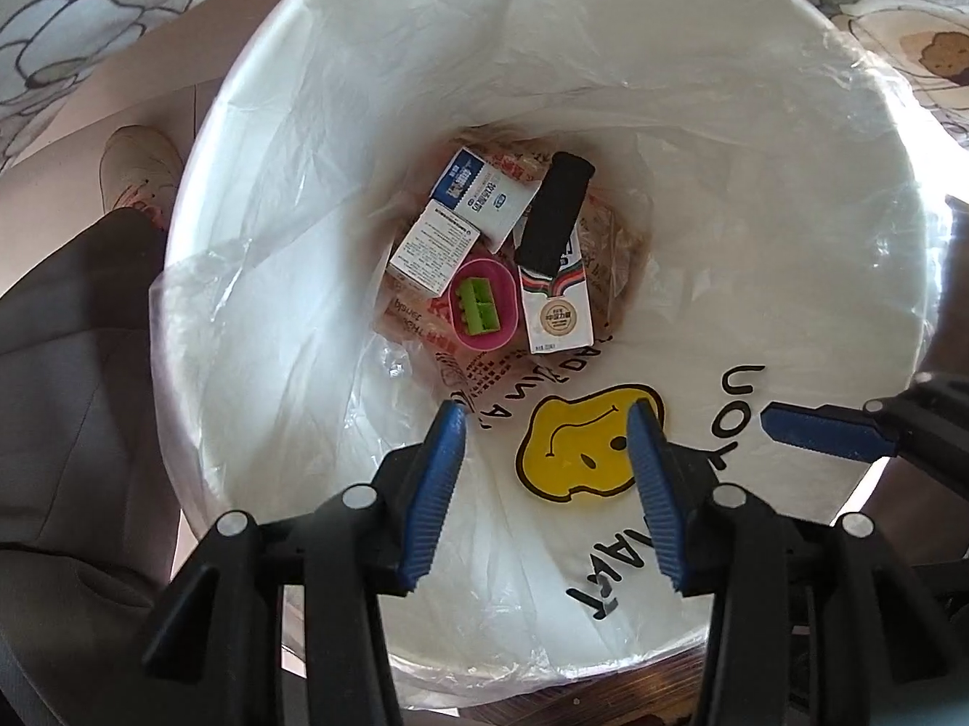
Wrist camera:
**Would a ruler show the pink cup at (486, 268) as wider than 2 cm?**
Yes.

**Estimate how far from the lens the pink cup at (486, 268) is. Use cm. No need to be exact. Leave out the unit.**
32

